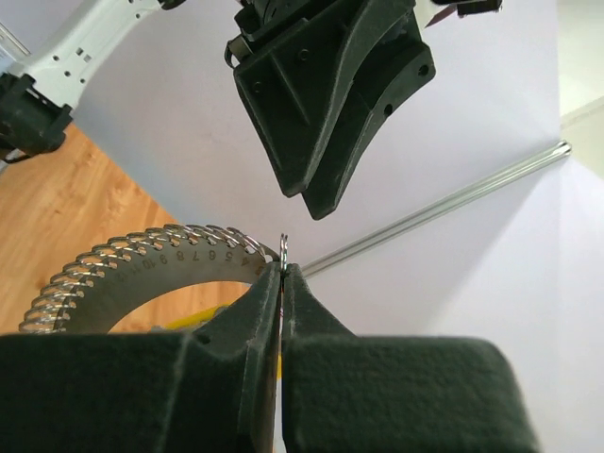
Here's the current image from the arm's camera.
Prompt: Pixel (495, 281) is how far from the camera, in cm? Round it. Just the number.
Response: 83

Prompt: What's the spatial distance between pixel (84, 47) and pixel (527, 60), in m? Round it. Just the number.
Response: 0.87

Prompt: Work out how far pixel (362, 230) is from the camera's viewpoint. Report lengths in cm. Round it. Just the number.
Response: 106

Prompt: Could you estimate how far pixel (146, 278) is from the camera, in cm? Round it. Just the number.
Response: 16

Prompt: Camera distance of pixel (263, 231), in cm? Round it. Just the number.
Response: 101

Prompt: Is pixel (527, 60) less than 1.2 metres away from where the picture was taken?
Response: Yes.

